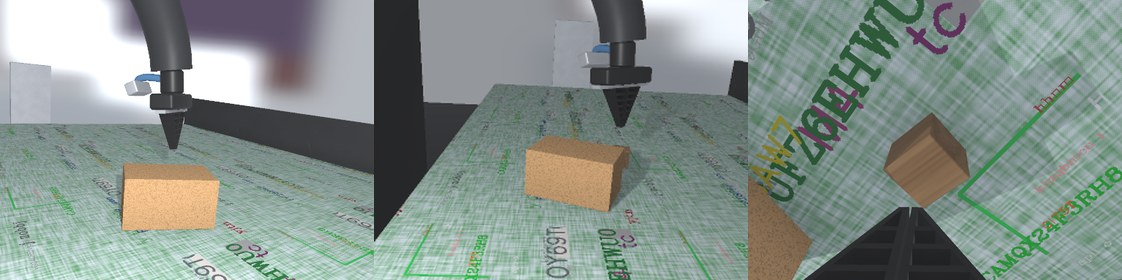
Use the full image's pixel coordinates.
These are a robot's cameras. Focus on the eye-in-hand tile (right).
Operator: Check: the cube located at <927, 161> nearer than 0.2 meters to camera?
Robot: Yep.
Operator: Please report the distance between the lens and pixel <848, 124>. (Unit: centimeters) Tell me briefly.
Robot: The camera is separated from pixel <848, 124> by 18.1 centimeters.
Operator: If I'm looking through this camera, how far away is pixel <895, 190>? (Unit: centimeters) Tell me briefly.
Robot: Pixel <895, 190> sits 20.0 centimeters from the camera.
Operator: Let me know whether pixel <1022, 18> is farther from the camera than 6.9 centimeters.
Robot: Yep.
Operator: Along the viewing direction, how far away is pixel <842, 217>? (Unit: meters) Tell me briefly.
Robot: Pixel <842, 217> lies at roughly 0.211 meters from the camera.
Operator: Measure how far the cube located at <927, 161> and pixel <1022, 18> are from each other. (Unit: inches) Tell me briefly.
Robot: Measured in 3D, the distance from the cube located at <927, 161> to pixel <1022, 18> is 3.4 inches.
